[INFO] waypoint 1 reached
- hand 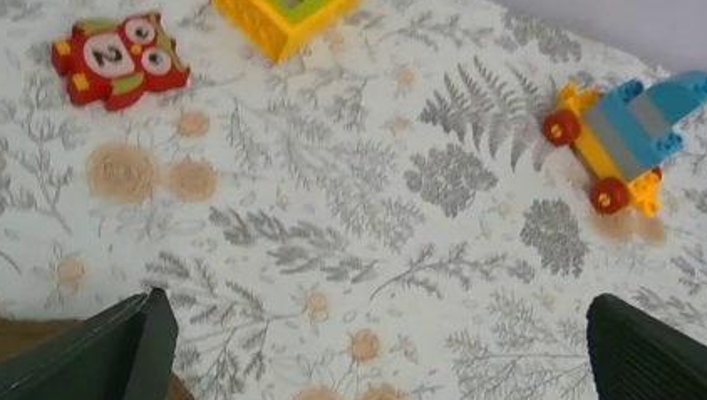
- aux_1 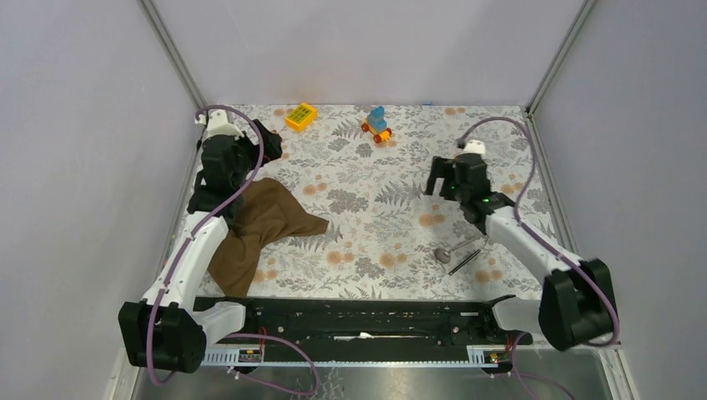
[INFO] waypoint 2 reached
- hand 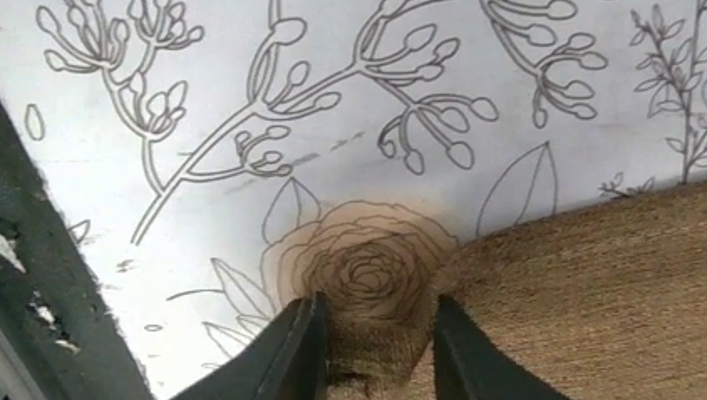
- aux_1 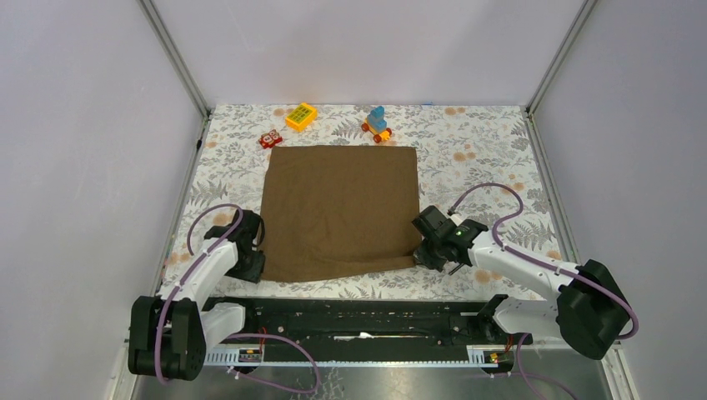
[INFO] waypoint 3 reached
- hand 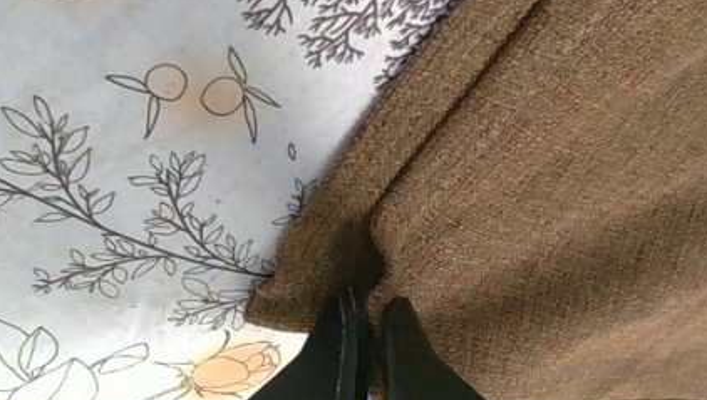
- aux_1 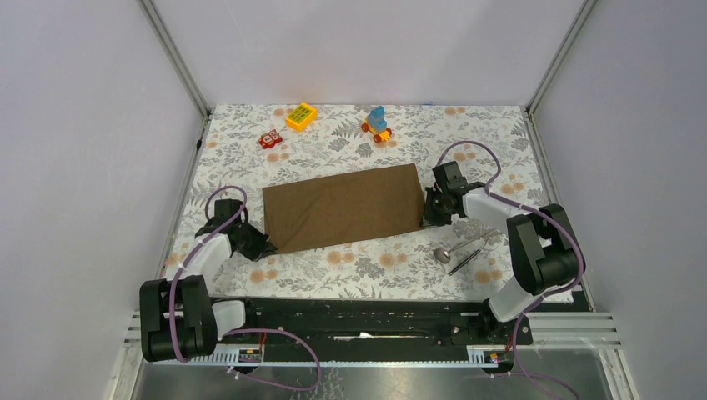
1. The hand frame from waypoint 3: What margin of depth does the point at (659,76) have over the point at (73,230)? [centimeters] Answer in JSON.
{"value_cm": 2.5}
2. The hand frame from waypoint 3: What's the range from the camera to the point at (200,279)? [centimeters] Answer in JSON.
{"value_cm": 13.3}
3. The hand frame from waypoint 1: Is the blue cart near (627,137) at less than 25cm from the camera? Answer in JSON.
{"value": false}
